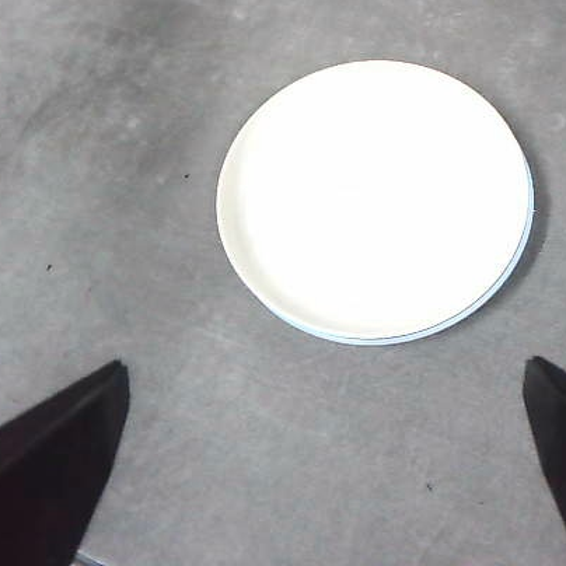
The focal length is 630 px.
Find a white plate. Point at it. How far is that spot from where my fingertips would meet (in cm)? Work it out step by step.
Where the fingertips would meet: pixel (331, 379), depth: about 12.3 cm
White plate: pixel (371, 195), depth: about 44.0 cm
Ahead = object depth - fingertip depth = 44.0 - 12.3 = 31.7 cm
Right of the fingertips: about 3.1 cm
Down from the fingertips: about -5.2 cm
Total distance = sqrt(ahead^2 + right^2 + down^2) = sqrt(31.7^2 + 3.1^2 + (-5.2)^2) = 32.3 cm
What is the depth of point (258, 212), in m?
0.45
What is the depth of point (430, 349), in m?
0.39
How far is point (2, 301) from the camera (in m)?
0.47
